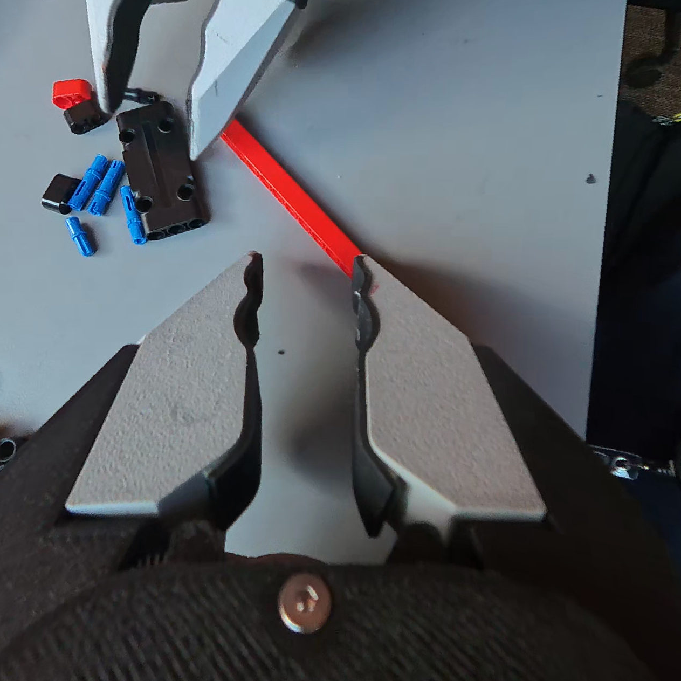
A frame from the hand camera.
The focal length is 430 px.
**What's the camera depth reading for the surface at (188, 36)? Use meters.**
Close to 0.178 m.

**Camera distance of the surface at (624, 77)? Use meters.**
Somewhere near 0.995 m.

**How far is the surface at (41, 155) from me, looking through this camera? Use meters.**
The camera is 0.164 m from the surface at (41, 155).

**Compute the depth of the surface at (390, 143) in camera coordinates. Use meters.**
The depth is 0.173 m.

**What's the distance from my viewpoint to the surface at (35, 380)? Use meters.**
Somewhere near 0.147 m.

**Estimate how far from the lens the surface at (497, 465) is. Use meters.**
I'd say 0.074 m.

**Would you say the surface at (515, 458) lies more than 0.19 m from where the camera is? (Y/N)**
N.

